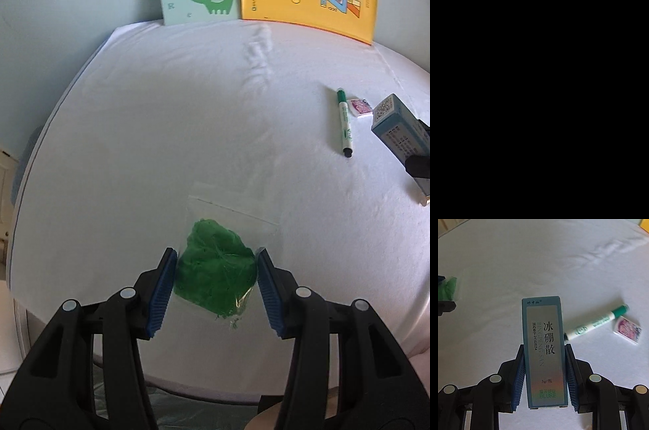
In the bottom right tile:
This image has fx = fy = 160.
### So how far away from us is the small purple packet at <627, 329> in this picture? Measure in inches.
8.5 in

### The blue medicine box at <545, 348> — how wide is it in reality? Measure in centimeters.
2.9 cm

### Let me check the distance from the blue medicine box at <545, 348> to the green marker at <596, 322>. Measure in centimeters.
13.8 cm

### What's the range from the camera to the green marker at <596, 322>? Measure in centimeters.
22.3 cm

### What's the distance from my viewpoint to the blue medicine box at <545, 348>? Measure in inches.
4.3 in

